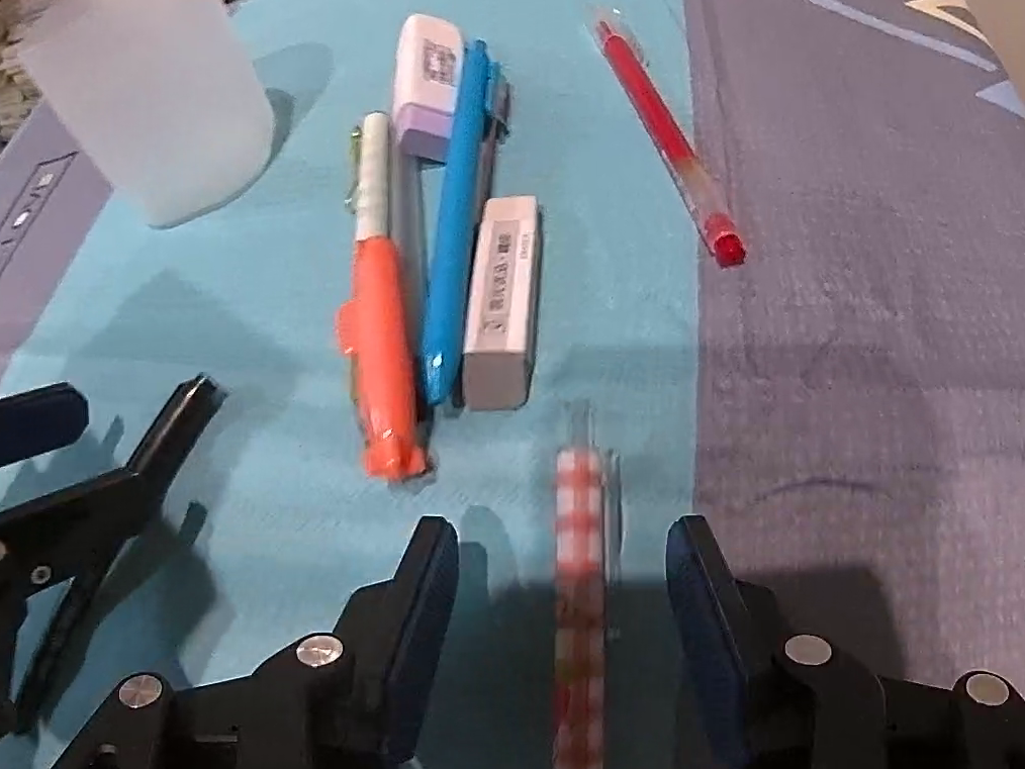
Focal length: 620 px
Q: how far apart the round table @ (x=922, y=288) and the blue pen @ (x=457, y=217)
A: 13.3 centimeters.
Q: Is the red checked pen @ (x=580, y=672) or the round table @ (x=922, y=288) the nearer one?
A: The red checked pen.
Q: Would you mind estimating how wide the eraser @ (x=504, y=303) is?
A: 1.7 centimeters.
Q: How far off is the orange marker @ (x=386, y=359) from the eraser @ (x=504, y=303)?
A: 3.3 centimeters.
